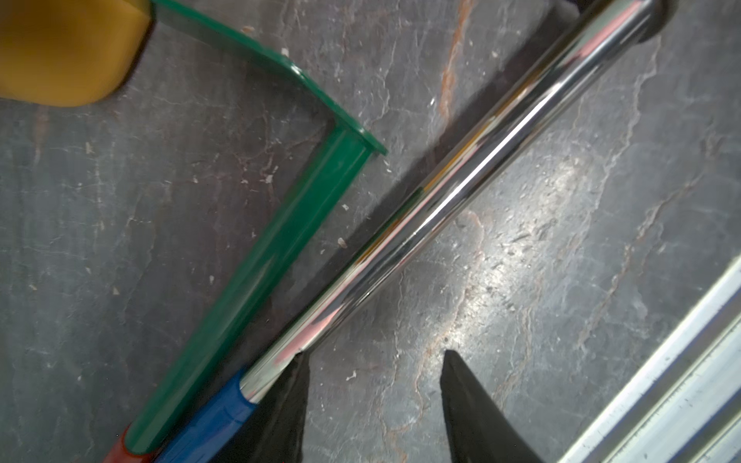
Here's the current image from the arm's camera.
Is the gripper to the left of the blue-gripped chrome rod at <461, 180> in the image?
yes
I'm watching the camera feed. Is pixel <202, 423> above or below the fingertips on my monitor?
below
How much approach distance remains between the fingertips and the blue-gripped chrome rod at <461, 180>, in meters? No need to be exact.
0.04
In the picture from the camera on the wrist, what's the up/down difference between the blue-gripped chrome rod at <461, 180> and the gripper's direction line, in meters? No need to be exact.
up by 0.05
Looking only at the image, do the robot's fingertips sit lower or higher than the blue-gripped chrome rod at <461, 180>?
lower
